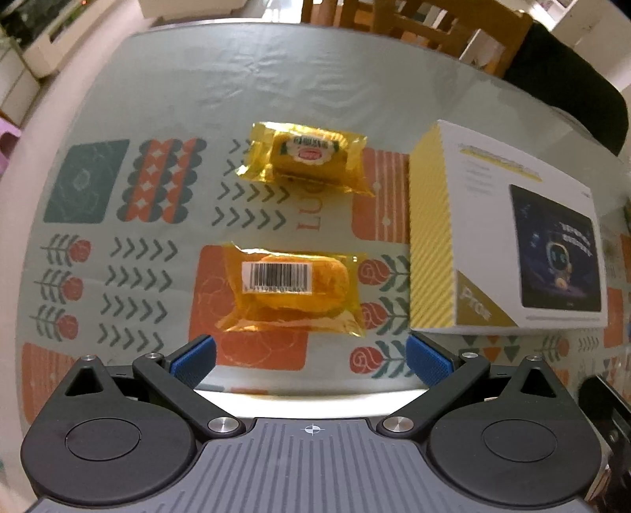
real distance the spot at (263, 321) to the spot at (335, 92)	277 mm
depth of the spot at (517, 119)	373 mm
farther of the spot at (331, 77) and the spot at (258, 191)	the spot at (331, 77)
